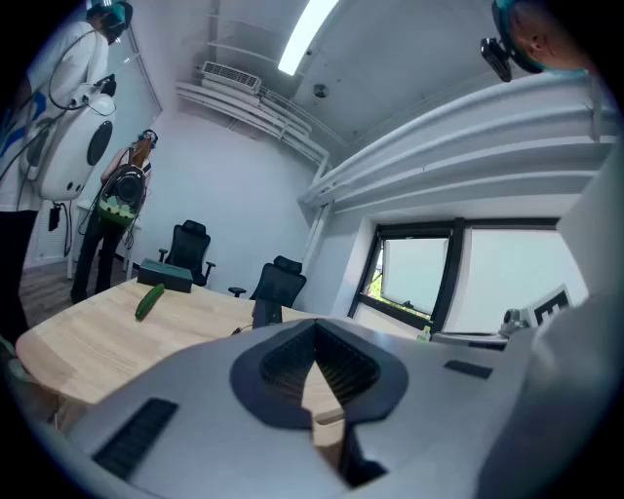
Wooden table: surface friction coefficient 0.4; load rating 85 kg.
How far is the point at pixel <265, 312> located from point <356, 196>? Measure in feet. Round it. Just the number. Answer: 5
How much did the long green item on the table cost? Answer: Can't tell from the photo.
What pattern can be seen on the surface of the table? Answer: The tabletop has a light wood grain pattern.
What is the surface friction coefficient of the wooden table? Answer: 0.4
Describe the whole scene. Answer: This is a wide-angle view of a white room with a light wooden table, black office chairs and a window with dark frames. People wearing headgear, some with backpack-like equipment, stand around the room. Pipes and an air vent run along the upper walls and ceiling, and a grey gripper fills the foreground.
